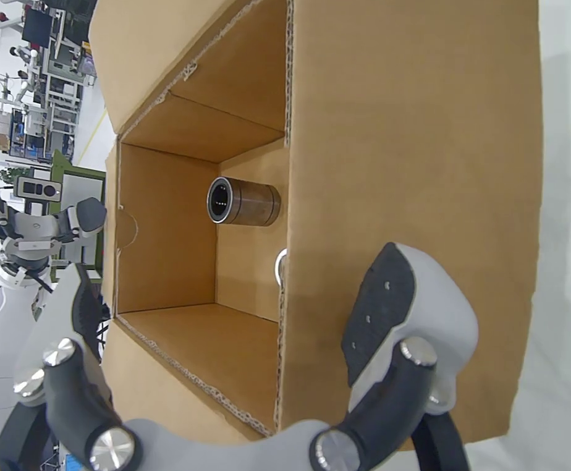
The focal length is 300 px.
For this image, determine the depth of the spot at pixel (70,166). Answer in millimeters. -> 1394
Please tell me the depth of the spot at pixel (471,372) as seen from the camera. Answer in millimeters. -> 147
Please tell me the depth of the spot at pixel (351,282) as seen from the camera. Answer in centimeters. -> 13.8
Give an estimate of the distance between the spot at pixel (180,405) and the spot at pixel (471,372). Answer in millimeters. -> 175
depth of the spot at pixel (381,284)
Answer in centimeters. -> 10.1
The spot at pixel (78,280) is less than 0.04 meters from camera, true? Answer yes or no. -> no
